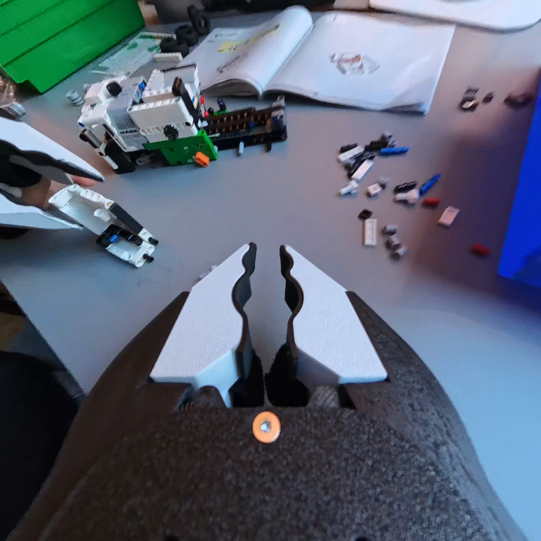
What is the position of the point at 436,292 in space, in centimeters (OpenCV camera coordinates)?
(11.4, 1.5, 15.6)

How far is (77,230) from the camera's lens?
0.810 ft

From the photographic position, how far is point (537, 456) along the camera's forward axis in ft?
0.37

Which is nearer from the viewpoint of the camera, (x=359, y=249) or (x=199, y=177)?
(x=359, y=249)

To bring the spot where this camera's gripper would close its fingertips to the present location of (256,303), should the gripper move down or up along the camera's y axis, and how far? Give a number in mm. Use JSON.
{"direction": "down", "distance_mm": 41}

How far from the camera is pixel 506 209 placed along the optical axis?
0.568 feet

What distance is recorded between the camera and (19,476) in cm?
22.5

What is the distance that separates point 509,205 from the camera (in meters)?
0.17

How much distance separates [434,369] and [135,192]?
31.6cm

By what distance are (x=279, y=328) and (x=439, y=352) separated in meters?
0.10

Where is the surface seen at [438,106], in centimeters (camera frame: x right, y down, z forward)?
(17.3, -16.8, 23.3)

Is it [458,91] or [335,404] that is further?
[458,91]

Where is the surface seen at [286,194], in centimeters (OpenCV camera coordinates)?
(1.6, -7.3, 21.8)

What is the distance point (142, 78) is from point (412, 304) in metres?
0.33

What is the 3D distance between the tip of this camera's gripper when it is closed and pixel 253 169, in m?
0.13

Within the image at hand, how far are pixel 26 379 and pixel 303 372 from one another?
0.40 m

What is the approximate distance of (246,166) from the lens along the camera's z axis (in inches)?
9.65

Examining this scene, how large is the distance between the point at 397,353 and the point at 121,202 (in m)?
0.29

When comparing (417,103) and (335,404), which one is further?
(417,103)

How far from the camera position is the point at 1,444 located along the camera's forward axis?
9.11 inches

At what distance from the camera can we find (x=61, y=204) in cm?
18.5

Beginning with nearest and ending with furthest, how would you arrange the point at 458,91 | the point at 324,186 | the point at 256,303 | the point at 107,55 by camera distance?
the point at 256,303, the point at 324,186, the point at 458,91, the point at 107,55

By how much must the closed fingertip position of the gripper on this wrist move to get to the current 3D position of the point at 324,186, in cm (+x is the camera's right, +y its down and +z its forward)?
(5.2, -6.4, 6.2)

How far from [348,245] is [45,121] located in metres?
0.52

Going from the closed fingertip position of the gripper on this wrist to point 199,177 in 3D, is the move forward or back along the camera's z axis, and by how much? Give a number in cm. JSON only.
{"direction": "forward", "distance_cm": 9.8}

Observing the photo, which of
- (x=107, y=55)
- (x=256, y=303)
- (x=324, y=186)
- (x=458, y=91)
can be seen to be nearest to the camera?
(x=256, y=303)

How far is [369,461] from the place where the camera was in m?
0.04
